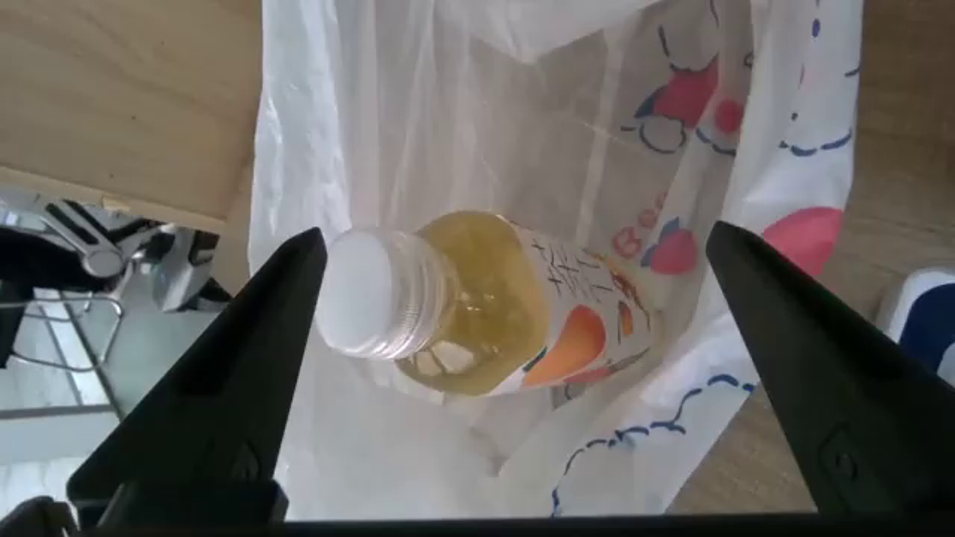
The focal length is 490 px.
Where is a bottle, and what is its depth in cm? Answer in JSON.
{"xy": [502, 312], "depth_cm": 14.8}
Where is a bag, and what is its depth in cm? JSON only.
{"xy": [624, 121], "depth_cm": 29.1}
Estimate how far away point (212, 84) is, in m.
0.515
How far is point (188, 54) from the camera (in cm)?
49.1
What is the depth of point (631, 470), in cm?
16.6
